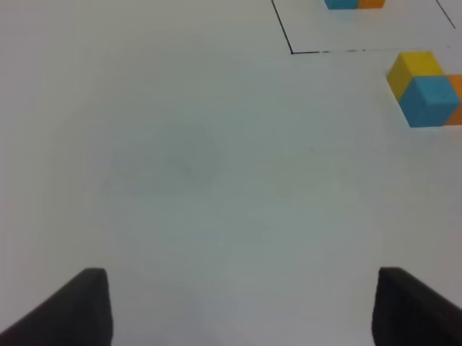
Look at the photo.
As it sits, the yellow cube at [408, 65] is 36mm tall.
